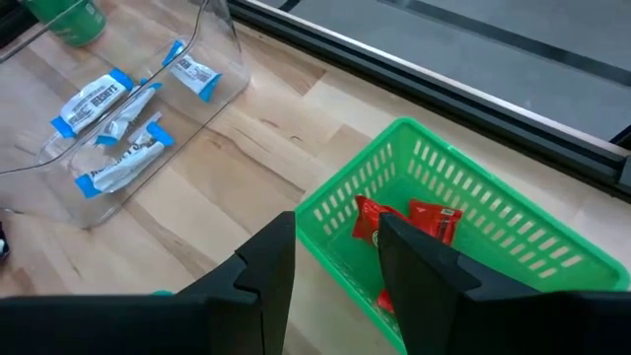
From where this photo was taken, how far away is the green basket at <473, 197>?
21.2 centimetres.
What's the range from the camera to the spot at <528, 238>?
19.5 centimetres.
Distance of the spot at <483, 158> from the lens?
25.7 centimetres.
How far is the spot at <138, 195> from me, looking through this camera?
30.2 centimetres.
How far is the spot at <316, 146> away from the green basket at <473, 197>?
13.7 centimetres.
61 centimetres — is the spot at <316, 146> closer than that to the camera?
Yes.
